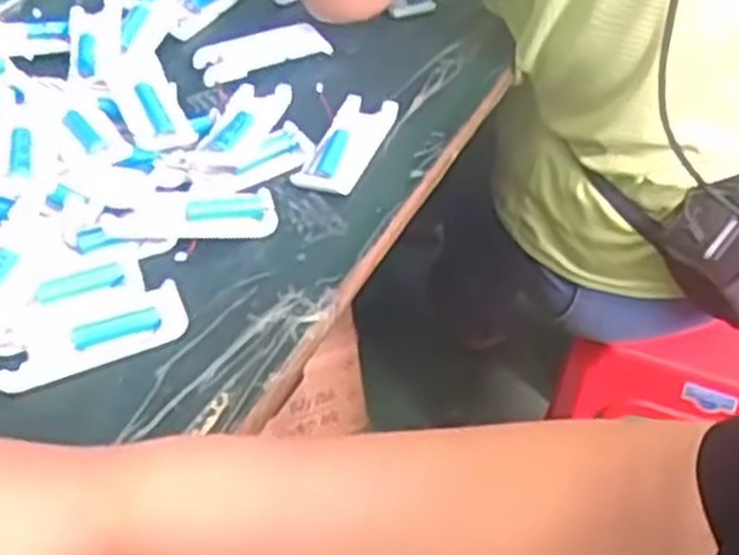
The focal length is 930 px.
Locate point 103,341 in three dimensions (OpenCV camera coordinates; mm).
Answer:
(-149, 36, 542)

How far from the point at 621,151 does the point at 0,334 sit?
459 mm

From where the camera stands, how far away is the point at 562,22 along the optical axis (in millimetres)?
648

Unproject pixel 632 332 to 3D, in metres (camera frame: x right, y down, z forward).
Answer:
(0.253, 0.053, 0.872)

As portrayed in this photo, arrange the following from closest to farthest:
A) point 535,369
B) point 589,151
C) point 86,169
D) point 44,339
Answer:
point 44,339
point 86,169
point 589,151
point 535,369

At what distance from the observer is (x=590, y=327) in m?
0.869

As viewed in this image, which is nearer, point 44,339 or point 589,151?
point 44,339

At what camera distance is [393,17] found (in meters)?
0.786

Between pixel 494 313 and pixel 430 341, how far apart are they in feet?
0.376

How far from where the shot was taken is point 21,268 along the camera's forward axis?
570 mm

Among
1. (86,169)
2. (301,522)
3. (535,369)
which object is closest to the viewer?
(301,522)

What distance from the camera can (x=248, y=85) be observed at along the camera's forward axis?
2.269 feet

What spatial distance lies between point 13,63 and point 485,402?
954mm

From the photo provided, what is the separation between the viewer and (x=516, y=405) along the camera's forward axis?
149.1 centimetres

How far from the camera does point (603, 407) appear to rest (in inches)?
36.13

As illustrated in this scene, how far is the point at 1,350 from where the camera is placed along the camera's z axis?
0.545 m

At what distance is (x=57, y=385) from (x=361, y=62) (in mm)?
357

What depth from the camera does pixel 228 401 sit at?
1.688 ft

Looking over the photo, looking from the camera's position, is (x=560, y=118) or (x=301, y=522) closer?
(x=301, y=522)

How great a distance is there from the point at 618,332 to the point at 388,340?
2.128 ft

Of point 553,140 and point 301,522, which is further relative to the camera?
point 553,140

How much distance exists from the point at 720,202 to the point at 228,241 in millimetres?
371

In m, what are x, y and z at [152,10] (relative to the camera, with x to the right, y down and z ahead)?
(-0.177, -0.220, 0.779)
